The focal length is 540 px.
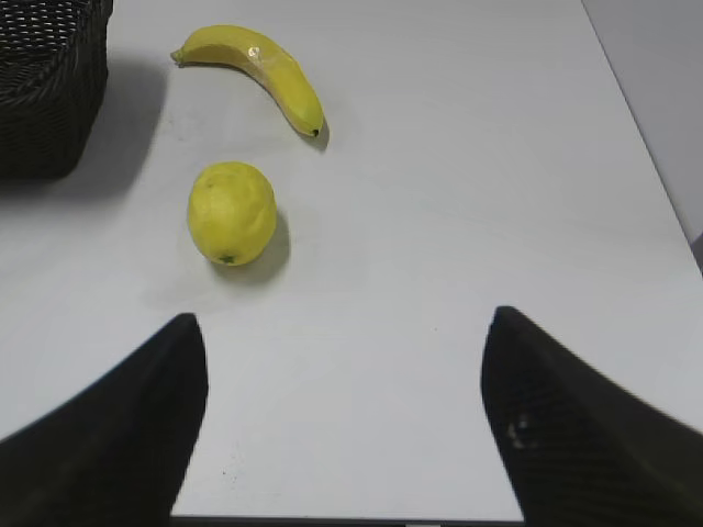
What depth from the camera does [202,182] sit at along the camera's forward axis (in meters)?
0.393

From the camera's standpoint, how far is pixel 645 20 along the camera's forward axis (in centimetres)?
52.3

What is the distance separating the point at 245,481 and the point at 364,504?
72 mm

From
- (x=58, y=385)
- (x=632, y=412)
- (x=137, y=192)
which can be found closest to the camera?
(x=632, y=412)

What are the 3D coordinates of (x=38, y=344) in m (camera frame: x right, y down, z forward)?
(-0.221, 0.071, 0.382)

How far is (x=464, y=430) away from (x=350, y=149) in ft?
0.886

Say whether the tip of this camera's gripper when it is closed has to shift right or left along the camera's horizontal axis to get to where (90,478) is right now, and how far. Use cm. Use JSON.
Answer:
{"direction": "left", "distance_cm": 3.1}

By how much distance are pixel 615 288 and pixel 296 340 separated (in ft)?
0.774

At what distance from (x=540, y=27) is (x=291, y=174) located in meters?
0.353

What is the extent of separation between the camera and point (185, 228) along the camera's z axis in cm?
44.2

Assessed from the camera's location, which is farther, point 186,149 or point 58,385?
point 186,149

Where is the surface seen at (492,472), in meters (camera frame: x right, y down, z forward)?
(0.083, 0.137, 0.324)

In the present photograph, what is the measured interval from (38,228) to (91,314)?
0.342ft

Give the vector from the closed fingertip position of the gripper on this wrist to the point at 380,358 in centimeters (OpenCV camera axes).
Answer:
(1.9, 5.4, 24.9)

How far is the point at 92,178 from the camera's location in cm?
47.6

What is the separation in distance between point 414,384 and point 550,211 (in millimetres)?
192

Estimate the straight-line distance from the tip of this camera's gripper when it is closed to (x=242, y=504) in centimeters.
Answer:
24.2

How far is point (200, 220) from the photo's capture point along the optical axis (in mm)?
380

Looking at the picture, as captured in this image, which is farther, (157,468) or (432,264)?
(432,264)

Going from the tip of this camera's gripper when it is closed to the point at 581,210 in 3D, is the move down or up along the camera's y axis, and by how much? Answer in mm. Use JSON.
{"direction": "up", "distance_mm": 53}

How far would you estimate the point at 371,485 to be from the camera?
0.320 meters

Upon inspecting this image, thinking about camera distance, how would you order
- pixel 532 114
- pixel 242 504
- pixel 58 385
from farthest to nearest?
pixel 532 114 > pixel 58 385 > pixel 242 504

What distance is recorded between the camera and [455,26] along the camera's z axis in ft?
2.036

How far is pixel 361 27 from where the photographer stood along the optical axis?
0.620 meters

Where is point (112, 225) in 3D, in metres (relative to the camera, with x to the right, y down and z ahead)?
(-0.198, -0.015, 0.444)

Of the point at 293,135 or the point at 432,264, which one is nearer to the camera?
the point at 432,264

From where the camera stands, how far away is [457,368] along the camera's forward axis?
36.4 cm
